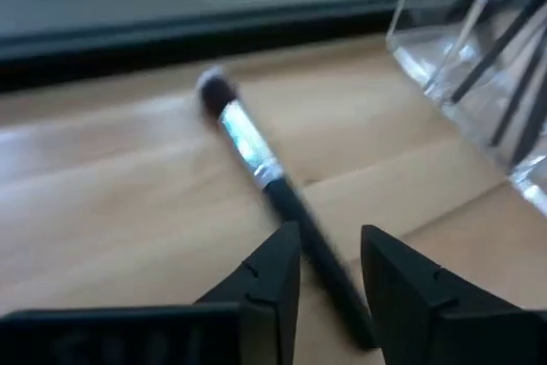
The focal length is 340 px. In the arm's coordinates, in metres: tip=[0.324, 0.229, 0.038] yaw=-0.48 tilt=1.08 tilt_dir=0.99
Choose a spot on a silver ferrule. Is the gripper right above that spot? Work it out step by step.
Silver ferrule: pixel (254, 154)
Where the gripper would land: (320, 267)
Offset right in the image ≈ -0.030 m
Offset up in the image ≈ 0.050 m
Image right, in the arm's axes = (cos(yaw), sin(yaw)) = (cos(-0.48), sin(-0.48)) = (0.887, -0.462)
Image up, in the arm's axes = (-sin(yaw), cos(yaw)) = (0.462, 0.887)
Move = offset right * image right + offset up * image up = -0.030 * (0.887, -0.462) + 0.050 * (0.462, 0.887) = (-0.004, 0.058) m
New position = tip + move = (0.324, 0.229) + (-0.004, 0.058) = (0.320, 0.287) m
Length of the move = sqrt((-0.004)^2 + 0.058^2) = 0.058 m
Lined up (within 0.02 m)? 0.058 >= 0.02, so no
